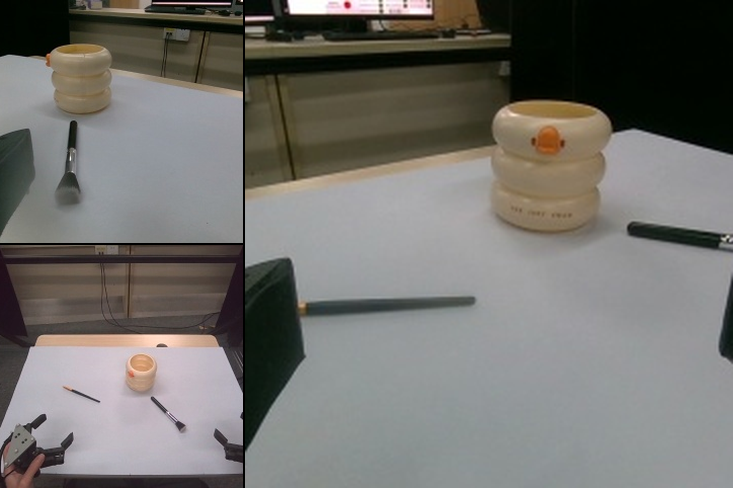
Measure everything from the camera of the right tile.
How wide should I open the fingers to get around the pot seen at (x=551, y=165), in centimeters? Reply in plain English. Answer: The physical width of the pot seen at (x=551, y=165) comes out to 9.9 centimetres.
